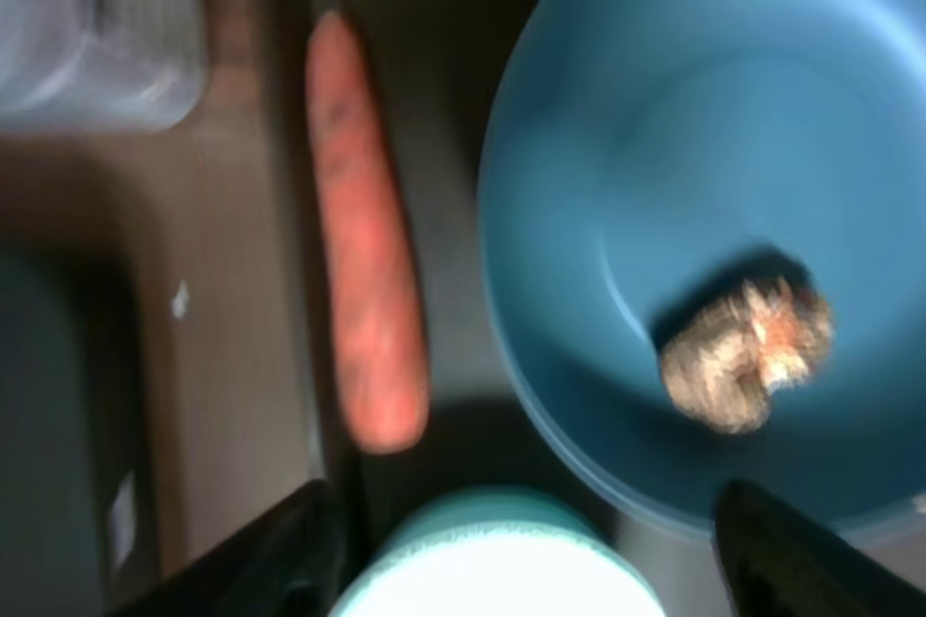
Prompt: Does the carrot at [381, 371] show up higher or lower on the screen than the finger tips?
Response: higher

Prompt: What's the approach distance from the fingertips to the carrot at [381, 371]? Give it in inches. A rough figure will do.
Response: ~3 inches

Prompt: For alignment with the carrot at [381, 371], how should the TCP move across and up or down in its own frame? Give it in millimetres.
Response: 45 millimetres to the left, then 22 millimetres down

